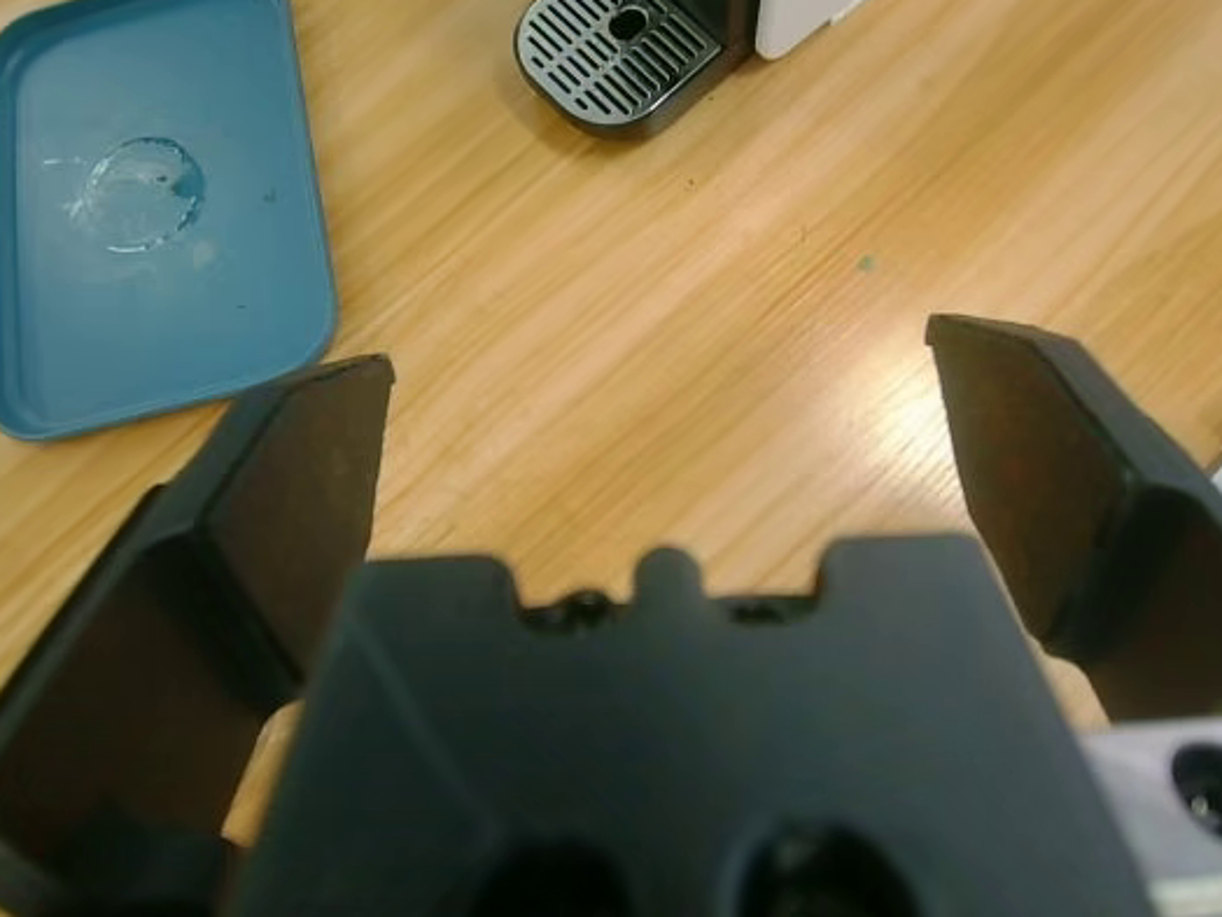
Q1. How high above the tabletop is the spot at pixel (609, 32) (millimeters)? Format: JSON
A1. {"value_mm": 25}

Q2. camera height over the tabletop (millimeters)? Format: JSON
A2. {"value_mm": 308}

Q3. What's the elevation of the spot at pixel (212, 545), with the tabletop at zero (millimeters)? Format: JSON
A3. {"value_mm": 236}

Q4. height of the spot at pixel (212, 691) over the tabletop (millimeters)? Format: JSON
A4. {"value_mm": 229}

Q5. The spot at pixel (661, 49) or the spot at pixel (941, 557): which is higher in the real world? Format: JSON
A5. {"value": "spot at pixel (941, 557)"}

